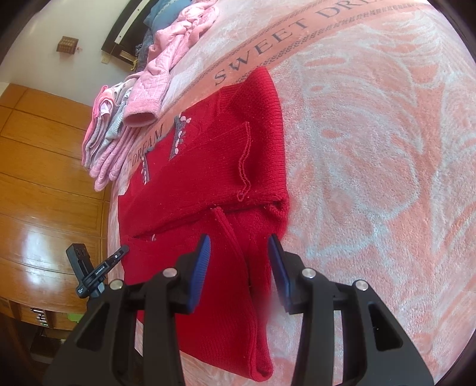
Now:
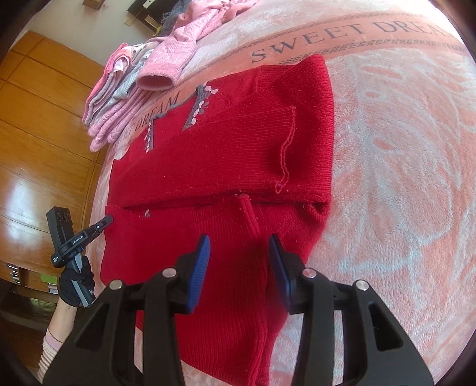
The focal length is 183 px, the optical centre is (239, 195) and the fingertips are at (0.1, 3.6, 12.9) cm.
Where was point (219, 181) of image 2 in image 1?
[200, 199]
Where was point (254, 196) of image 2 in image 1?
[226, 207]
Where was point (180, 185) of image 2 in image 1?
[172, 209]
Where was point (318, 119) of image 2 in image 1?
[266, 129]
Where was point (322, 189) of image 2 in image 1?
[275, 189]
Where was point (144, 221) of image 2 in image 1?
[152, 245]
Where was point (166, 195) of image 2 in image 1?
[163, 219]
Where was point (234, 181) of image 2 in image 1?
[210, 198]
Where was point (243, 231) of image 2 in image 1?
[222, 237]
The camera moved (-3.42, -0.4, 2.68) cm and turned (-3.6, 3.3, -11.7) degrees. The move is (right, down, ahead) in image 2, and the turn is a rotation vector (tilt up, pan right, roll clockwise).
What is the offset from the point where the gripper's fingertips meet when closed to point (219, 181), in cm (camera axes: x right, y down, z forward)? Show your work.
Match in image 1: (200, 199)
Lens distortion: small
Without the rotation = (200, 199) rotated by (3.6, -3.3, 11.7) degrees = (190, 178)
Parallax in x = 190 - 219 = -29 px
Pixels from centre = 190 - 239 = -49 px
Depth = (focal length * move right - pixels from centre * move ahead) / parallax = (183 * (-3.42) - (-49) * 2.68) / (-29) = (-625.86 - (-131.32)) / (-29) = -494.54 / (-29) = 17.1 cm
Right of the camera = (x - centre x) * depth / focal length = (219 - 239) * 17.1 / 183 = -1.9 cm
Down from the camera = (y - centre y) * depth / focal length = (181 - 195) * 17.1 / 183 = -1.3 cm
From the fingertips = (right, down, depth) - fingertips = (-1.9, -1.3, 17.1) - (0.1, 3.6, 12.9) = (-2.0, -4.9, 4.2) cm
Would the fingertips close on that exact spot? no
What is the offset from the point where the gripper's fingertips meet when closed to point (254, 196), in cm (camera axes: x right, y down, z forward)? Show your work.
Match in image 1: (226, 207)
Lens distortion: small
Without the rotation = (226, 207) rotated by (3.6, -3.3, 11.7) degrees = (214, 192)
Parallax in x = 214 - 254 = -40 px
Pixels from centre = 214 - 239 = -25 px
Depth = (focal length * move right - pixels from centre * move ahead) / parallax = (183 * (-3.42) - (-25) * 2.68) / (-40) = (-625.86 - (-67)) / (-40) = -558.86 / (-40) = 14.0 cm
Right of the camera = (x - centre x) * depth / focal length = (254 - 239) * 14.0 / 183 = 1.1 cm
Down from the camera = (y - centre y) * depth / focal length = (196 - 195) * 14.0 / 183 = 0.1 cm
From the fingertips = (right, down, depth) - fingertips = (1.1, 0.1, 14.0) - (0.1, 3.6, 12.9) = (1.0, -3.5, 1.1) cm
Would the fingertips close on that exact spot? no
